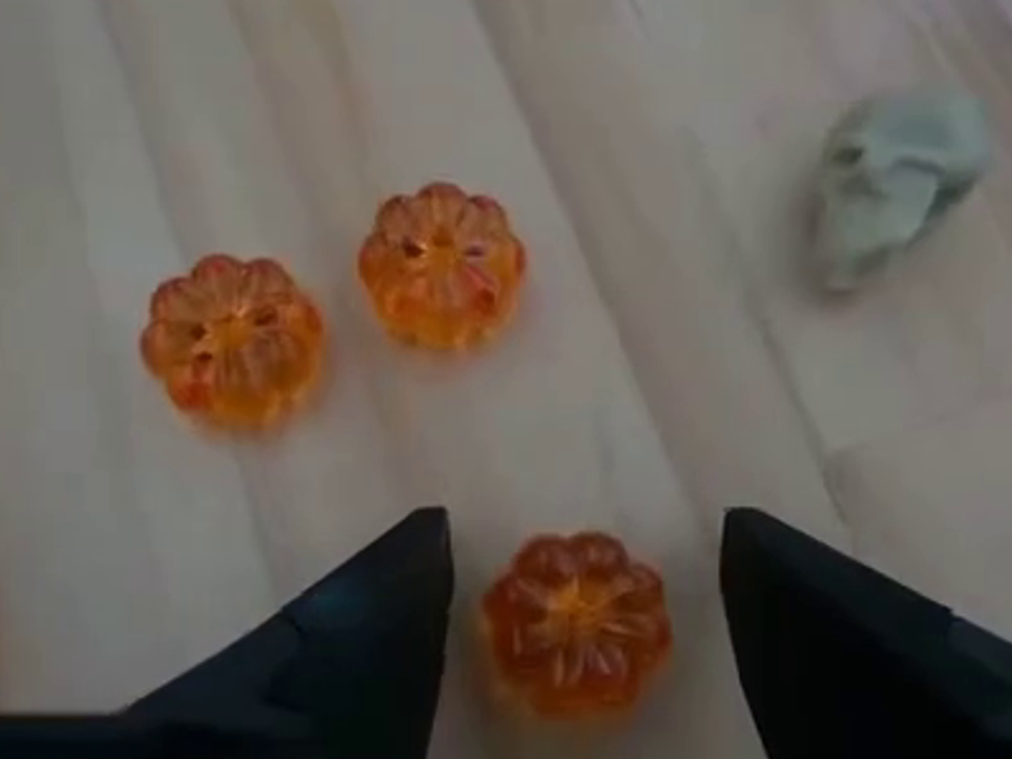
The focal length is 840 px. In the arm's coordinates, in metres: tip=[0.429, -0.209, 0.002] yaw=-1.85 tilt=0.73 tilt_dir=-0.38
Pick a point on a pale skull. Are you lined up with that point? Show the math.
Pale skull: at (898, 171)
Where the gripper would land if it went straight down: (584, 545)
Error right in the picture ~ 0.045 m
Error up in the picture ~ 0.051 m
Picture right, in the arm's axes = (cos(yaw), sin(yaw)) = (cos(-1.85), sin(-1.85)) = (-0.276, -0.961)
Picture up, in the arm's axes = (-sin(yaw), cos(yaw)) = (0.961, -0.276)
Move = error right * picture right + error up * picture up = 0.045 * (-0.276, -0.961) + 0.051 * (0.961, -0.276) = (0.037, -0.057) m
Target = tip + move = (0.429, -0.209) + (0.037, -0.057) = (0.466, -0.266) m
Length of the move = sqrt(0.037**2 + (-0.057)**2) = 0.068 m
Lined up (within 0.02 m)? 0.068 >= 0.02, so no
